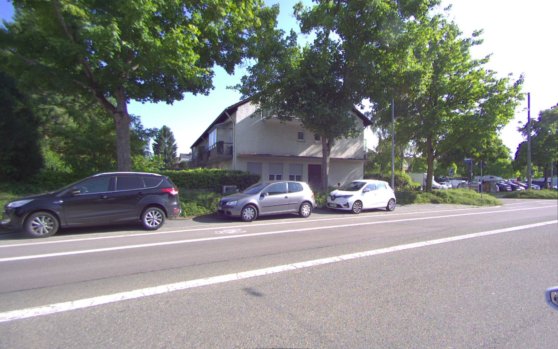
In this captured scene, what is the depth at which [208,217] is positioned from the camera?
10670mm

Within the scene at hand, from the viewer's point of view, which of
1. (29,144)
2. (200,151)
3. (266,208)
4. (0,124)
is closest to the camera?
(266,208)

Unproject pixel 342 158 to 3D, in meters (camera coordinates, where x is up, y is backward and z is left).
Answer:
(1.56, -25.76, -5.51)

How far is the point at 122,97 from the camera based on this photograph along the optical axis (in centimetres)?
1144

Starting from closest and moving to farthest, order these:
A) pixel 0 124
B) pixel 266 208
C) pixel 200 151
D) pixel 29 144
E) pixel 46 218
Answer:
pixel 46 218, pixel 266 208, pixel 0 124, pixel 29 144, pixel 200 151

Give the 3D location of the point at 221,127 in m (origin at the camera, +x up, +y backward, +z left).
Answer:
(4.39, -26.46, 5.50)

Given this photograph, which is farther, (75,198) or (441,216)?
(441,216)

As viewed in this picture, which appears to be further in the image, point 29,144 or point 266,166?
point 266,166

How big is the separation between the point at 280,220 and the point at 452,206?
1212 centimetres

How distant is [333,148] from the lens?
83.6ft

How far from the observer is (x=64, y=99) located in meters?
23.0

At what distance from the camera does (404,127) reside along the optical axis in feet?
65.7

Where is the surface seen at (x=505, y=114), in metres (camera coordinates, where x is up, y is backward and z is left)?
(4.25, -20.36, -15.99)

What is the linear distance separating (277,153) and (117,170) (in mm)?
13681

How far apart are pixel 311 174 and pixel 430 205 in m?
10.0

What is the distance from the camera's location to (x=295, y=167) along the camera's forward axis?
24.2m

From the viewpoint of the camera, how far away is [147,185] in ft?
29.3

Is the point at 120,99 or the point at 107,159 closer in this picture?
the point at 120,99

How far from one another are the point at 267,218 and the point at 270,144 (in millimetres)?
12925

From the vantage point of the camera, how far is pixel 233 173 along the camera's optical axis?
17256 mm

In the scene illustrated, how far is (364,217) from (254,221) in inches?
172

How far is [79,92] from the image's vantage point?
12128 mm

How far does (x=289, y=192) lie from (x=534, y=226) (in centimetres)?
802
